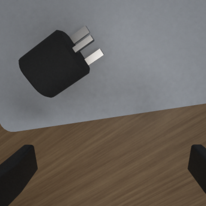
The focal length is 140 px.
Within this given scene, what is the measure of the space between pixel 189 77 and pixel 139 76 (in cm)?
5.0

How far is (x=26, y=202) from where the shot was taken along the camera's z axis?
20.1 centimetres

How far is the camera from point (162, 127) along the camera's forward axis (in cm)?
15.7

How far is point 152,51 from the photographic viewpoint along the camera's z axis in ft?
0.443

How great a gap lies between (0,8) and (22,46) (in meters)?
0.035

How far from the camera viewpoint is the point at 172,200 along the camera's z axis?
0.608ft

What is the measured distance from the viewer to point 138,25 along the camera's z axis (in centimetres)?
13.0

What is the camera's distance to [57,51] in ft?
0.351

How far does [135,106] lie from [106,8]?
9.6 cm

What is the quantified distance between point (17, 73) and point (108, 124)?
0.108 m

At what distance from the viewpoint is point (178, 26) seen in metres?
0.128

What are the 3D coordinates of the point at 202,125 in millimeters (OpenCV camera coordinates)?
(109, 24, 153)

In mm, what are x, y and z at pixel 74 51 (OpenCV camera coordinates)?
(-22, -40, 113)

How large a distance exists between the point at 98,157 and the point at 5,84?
12.9 cm

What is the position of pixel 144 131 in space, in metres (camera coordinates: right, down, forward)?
(0.047, 0.033, 0.160)

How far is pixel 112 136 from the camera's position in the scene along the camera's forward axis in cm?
16.4

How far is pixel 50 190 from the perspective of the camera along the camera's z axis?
192 millimetres

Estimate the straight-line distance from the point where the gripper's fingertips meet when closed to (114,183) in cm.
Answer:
10.8

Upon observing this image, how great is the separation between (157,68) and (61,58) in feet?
0.296
